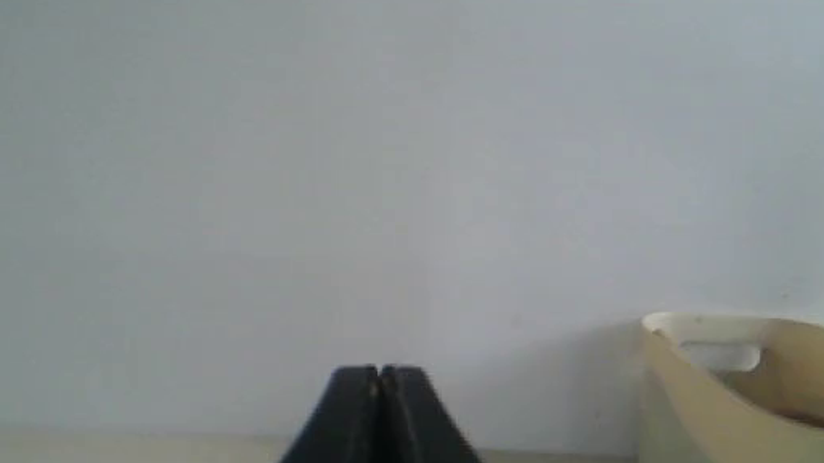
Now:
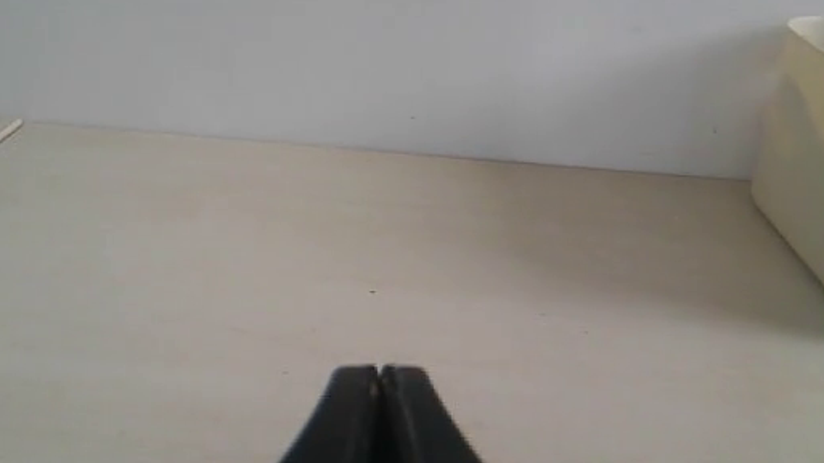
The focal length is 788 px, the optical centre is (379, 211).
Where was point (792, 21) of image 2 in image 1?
[647, 317]
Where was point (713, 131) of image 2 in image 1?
[596, 412]
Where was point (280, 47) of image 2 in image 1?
[190, 343]
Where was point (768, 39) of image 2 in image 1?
[631, 330]
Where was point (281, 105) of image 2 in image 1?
[189, 398]
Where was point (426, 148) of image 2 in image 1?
hidden
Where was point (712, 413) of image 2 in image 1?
out of view
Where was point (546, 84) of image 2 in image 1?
[442, 372]
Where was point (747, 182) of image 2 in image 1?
[634, 461]
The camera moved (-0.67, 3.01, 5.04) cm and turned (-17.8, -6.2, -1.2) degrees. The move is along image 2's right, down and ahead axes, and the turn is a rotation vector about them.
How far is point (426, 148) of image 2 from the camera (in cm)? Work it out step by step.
Same point in image 1: hidden, so can't triangulate
Depth ≈ 70.5 cm
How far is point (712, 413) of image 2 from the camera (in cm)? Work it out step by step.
Same point in image 1: out of view, so can't triangulate
Depth ≈ 42.5 cm
